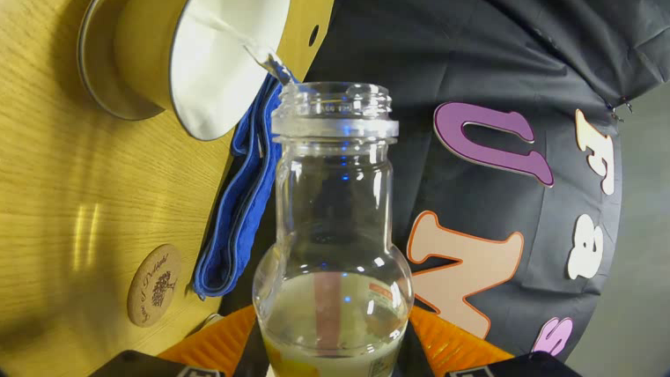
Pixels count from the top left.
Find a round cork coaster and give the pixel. column 155, row 284
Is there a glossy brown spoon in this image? no
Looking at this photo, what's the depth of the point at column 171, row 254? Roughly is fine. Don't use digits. two hundred twenty-five millimetres
